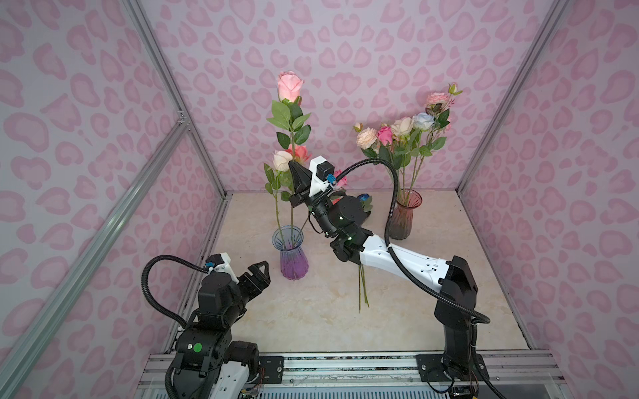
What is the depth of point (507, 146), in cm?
95.0
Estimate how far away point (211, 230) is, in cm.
114.2
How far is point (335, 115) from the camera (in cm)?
97.4
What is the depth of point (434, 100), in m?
0.80
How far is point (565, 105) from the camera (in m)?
0.72
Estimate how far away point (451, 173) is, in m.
1.19
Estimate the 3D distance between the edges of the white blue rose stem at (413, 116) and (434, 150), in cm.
13.4
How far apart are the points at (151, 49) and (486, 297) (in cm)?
137.4
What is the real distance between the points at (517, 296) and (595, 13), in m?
0.87
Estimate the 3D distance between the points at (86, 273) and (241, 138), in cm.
68.8
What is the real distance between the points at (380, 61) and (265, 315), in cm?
94.9
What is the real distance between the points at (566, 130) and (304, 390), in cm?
106.8
